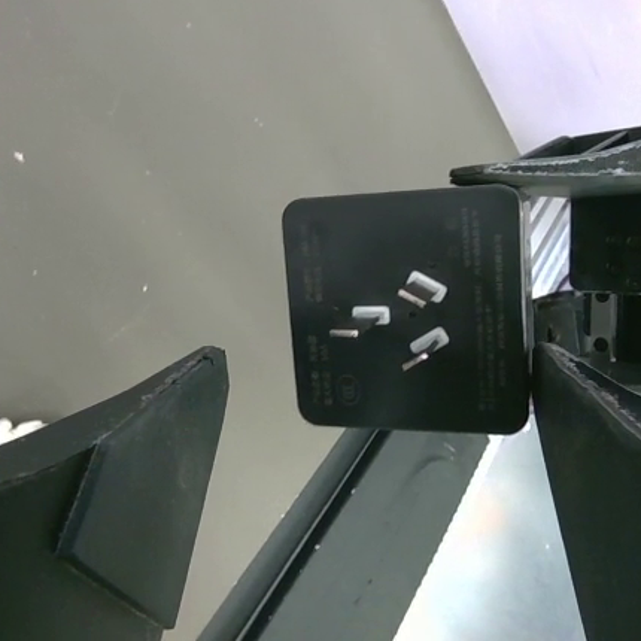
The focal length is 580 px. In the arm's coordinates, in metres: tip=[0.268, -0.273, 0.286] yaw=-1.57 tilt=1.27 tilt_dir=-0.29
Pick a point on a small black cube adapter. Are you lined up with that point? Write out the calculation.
Small black cube adapter: at (406, 279)
Spot straight below the gripper: (376, 359)
Offset right in the image ≈ -0.005 m (measured in the arm's xy plane; from this camera angle, the point appears right of the landing spot)
Offset up in the image ≈ 0.016 m
Image right, in the arm's axes = (cos(yaw), sin(yaw)) = (cos(-1.57), sin(-1.57)) = (0.001, -1.000)
Image up, in the arm's axes = (-sin(yaw), cos(yaw)) = (1.000, 0.001)
Move = offset right × image right + offset up × image up = -0.005 × (0.001, -1.000) + 0.016 × (1.000, 0.001) = (0.016, 0.005) m
New position = tip + move = (0.268, -0.273) + (0.016, 0.005) = (0.284, -0.268) m
Distance to move = √(0.016² + 0.005²) = 0.017 m
Lined up (within 0.02 m)? 0.017 < 0.02, so yes
